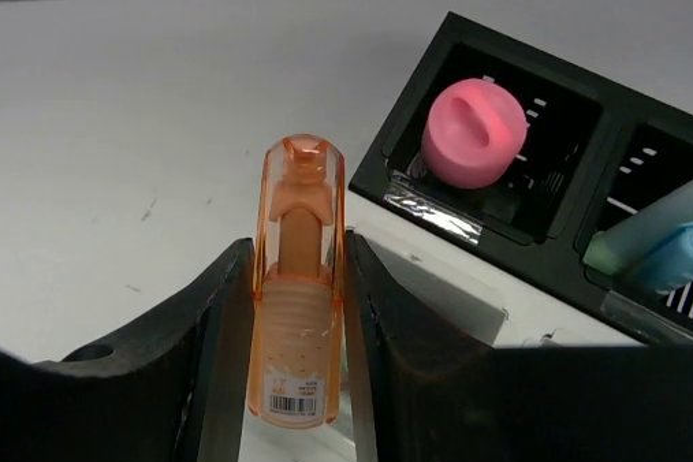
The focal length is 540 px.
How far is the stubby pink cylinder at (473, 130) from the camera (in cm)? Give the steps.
Physical size ≈ 4.6 cm
Edge pixels: (441, 180), (502, 87)
Apparent size = √((502 − 441)² + (180 − 87)²) = 111 px
Distance from the camera = focal length × physical size / apparent size = 540 × 4.6 / 111 = 22.4 cm
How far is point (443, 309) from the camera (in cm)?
23.9
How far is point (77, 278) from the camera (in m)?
0.365
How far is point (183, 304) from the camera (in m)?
0.096
